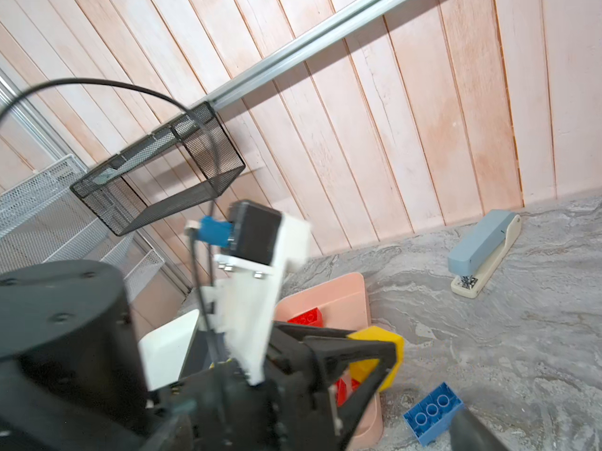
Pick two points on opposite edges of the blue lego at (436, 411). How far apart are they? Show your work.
True size ≈ 6.4 cm
Edge pixels: (413, 431), (457, 395)
Size in pixels = √((457 - 413)² + (431 - 395)²) = 57 px
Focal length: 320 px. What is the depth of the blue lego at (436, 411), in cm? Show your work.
Depth = focal length · true size / size in pixels = 320 · 6.4 / 57 = 35.9 cm
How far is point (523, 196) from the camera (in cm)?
56.9
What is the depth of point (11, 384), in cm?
9.2
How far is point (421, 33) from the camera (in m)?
0.47
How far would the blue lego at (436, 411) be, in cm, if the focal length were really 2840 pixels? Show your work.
Depth = focal length · true size / size in pixels = 2840 · 6.4 / 57 = 318.9 cm
